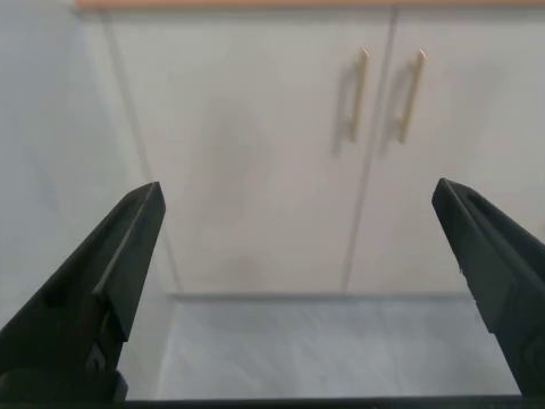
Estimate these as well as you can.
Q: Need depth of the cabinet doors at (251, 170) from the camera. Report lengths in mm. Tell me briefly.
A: It's roughly 695 millimeters from the lens.
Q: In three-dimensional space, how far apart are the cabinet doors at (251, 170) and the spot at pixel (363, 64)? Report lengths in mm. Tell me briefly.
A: It's about 268 millimeters.
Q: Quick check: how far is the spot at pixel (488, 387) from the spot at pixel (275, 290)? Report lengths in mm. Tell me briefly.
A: Looks like 568 millimeters.
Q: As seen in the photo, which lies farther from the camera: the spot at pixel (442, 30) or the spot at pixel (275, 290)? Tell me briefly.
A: I think the spot at pixel (275, 290).
